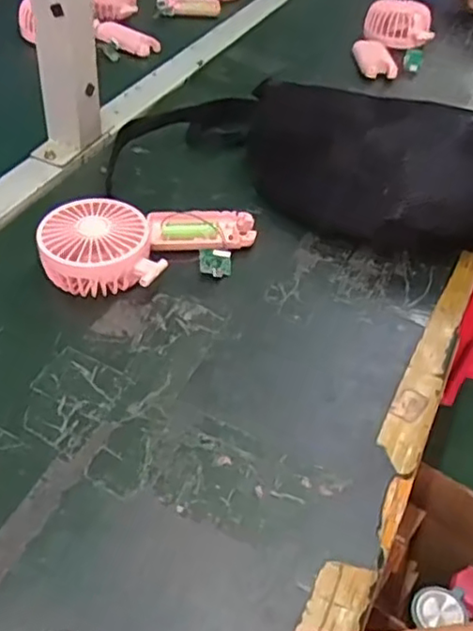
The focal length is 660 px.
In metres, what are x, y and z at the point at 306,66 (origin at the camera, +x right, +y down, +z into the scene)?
(0.091, -0.324, 0.853)

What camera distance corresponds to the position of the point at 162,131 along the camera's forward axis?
2.277 ft

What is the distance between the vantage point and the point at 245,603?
357 mm

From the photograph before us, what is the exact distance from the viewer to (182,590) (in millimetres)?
360

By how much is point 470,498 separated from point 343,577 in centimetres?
55.6

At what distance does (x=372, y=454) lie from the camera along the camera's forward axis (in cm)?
43.5

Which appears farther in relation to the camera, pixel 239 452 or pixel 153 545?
pixel 239 452

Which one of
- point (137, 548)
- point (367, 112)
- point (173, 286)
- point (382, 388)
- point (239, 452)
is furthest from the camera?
point (367, 112)

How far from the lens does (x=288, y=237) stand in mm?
591

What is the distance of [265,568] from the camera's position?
37.2 centimetres

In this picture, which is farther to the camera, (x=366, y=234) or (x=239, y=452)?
(x=366, y=234)

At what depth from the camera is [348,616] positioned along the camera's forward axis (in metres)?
0.36

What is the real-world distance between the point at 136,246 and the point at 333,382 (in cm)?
18.3

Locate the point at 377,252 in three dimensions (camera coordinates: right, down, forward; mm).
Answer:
(124, -56, 582)

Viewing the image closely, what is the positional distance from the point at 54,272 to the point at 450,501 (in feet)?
2.10

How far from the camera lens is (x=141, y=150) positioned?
2.217ft

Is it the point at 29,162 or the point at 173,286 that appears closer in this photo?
the point at 173,286

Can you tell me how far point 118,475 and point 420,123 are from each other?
1.261 feet

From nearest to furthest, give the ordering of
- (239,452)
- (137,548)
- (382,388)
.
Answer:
1. (137,548)
2. (239,452)
3. (382,388)

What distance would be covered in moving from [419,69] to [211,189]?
0.37 metres

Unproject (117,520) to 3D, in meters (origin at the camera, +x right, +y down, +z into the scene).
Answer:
(-0.070, 0.121, 0.387)

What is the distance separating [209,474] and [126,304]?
167mm

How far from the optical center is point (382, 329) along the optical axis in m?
0.52
